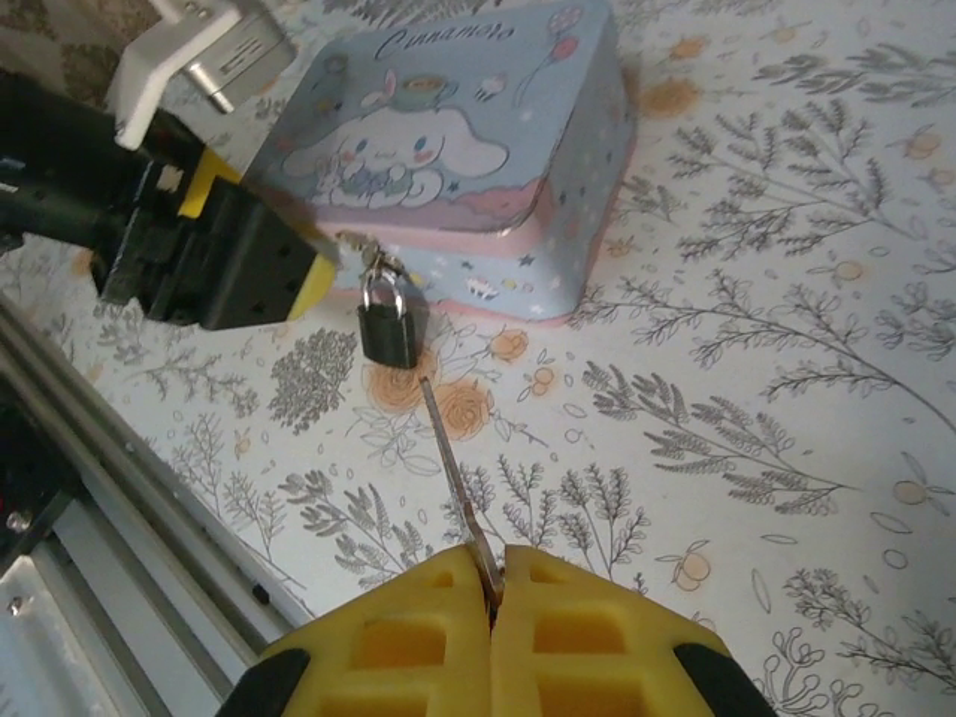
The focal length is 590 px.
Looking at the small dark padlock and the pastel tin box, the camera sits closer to the pastel tin box.
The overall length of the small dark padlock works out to 0.049 m.
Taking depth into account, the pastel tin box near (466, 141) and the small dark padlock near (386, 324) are 0.093 m apart.
